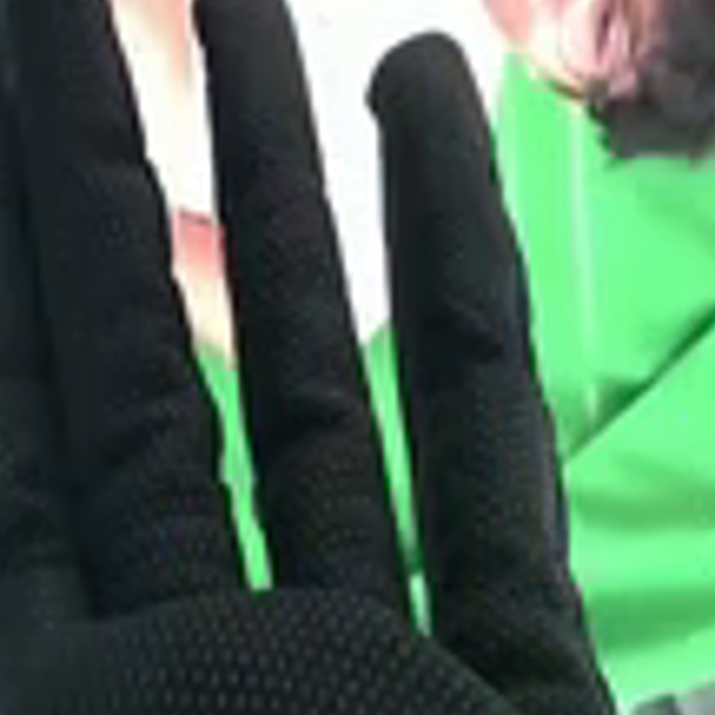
What's the camera depth reading for the spot at [566, 340] in feet?

~5.3 feet

Depth reading at the spot at [585, 208] in feet?

~5.1 feet

So is the spot at [592, 407] further from the camera than 8 feet, would you say? (Y/N)

N

Give me the depth of the spot at [566, 307]. In feet, please.

~5.2 feet

